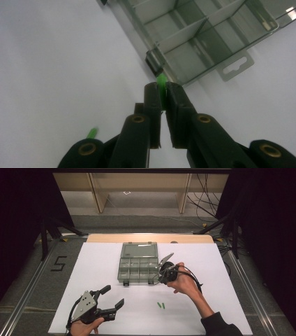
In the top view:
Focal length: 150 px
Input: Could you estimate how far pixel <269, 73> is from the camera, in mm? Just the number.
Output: 194
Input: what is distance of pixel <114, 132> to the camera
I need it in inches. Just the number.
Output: 6.8
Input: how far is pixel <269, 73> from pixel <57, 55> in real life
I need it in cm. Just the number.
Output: 27.1
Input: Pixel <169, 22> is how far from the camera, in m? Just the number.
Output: 0.202
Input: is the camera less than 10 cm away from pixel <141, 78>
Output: No.
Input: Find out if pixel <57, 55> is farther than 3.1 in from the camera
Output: Yes.
